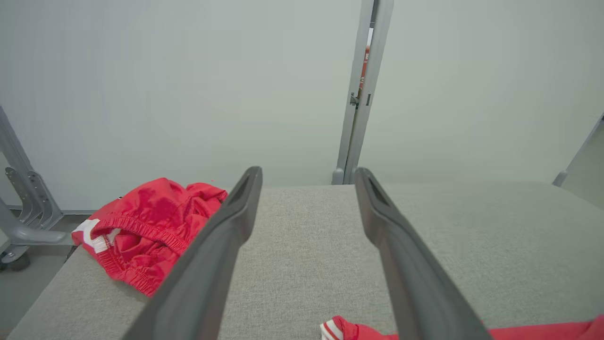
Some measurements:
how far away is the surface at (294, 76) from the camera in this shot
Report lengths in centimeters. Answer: 64.6
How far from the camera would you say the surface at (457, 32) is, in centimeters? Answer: 63.2
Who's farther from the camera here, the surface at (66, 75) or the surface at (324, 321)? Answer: surface at (66, 75)
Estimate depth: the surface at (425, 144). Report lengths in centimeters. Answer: 80.5
